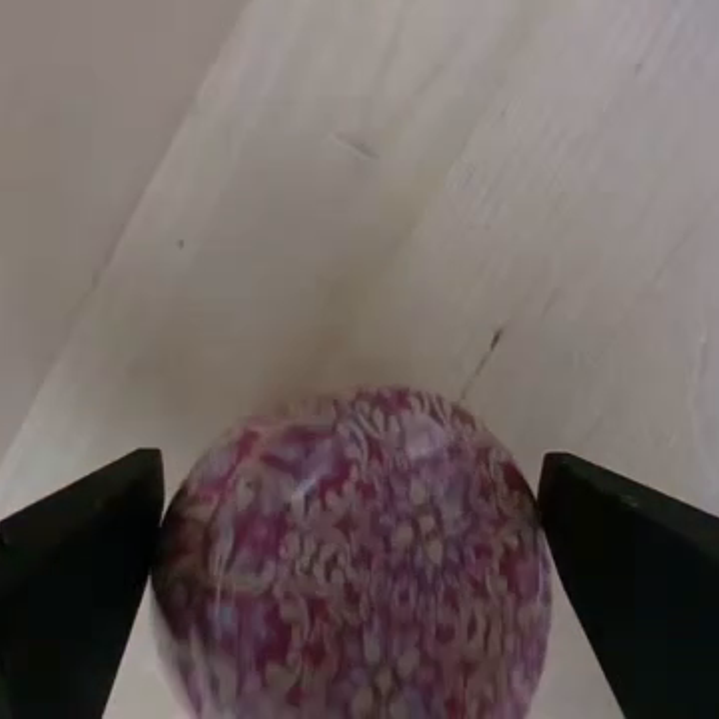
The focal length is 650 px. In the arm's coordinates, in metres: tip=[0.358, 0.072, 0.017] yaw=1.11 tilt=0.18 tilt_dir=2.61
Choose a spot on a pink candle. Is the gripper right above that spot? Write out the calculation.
Pink candle: at (348, 550)
Going straight down, the gripper lands at: (349, 479)
Offset right in the picture ~ -0.001 m
Offset up in the picture ~ -0.006 m
Picture right, in the arm's axes = (cos(yaw), sin(yaw)) = (cos(1.11), sin(1.11)) = (0.445, 0.896)
Picture up, in the arm's axes = (-sin(yaw), cos(yaw)) = (-0.896, 0.445)
Move = offset right * picture right + offset up * picture up = -0.001 * (0.445, 0.896) + (-0.006) * (-0.896, 0.445) = (0.005, -0.004) m
Goal = tip + move = (0.358, 0.072) + (0.005, -0.004) = (0.363, 0.068) m
Distance to move = sqrt(0.005**2 + (-0.004)**2) = 0.006 m
Lined up (within 0.02 m)? 0.006 < 0.02, so yes
